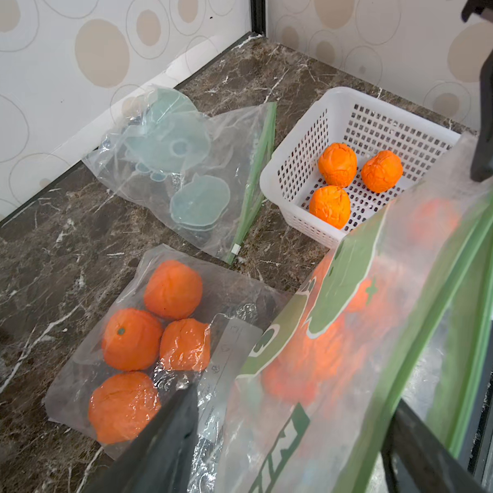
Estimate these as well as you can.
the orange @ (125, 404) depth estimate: 11.8 inches.
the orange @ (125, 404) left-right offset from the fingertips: Left 6.8 inches.
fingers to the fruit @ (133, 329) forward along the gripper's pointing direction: 7.5 inches.
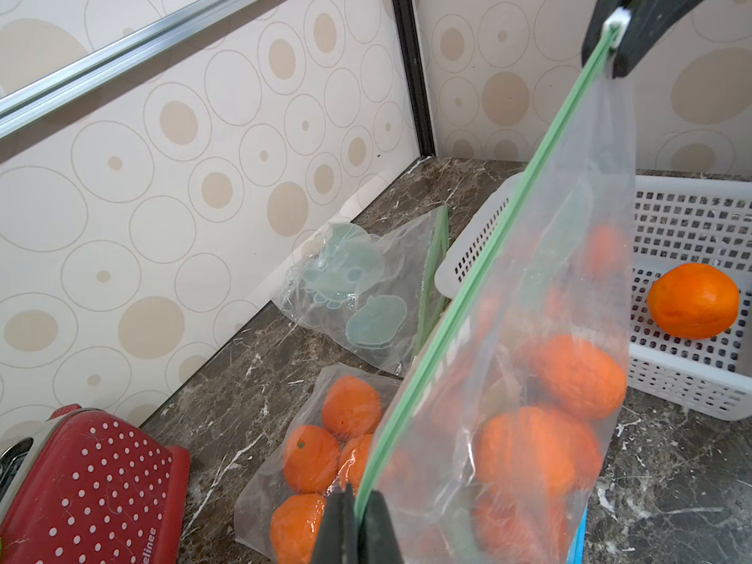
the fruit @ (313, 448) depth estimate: 16.0 inches.
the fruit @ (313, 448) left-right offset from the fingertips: Left 1.8 inches.
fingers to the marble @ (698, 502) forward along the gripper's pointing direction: 5.9 inches.
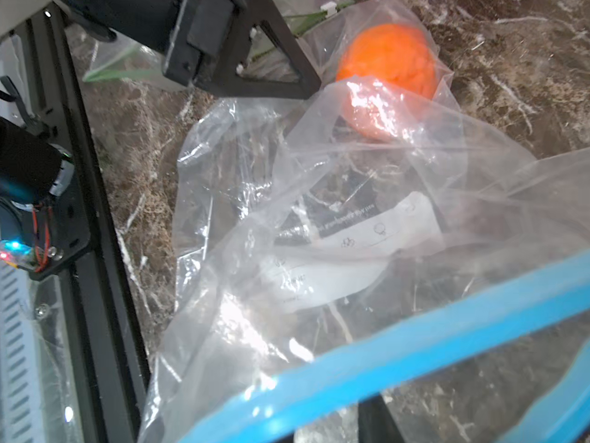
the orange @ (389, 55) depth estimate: 8.5 inches.
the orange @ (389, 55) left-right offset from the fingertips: Right 1.7 inches.
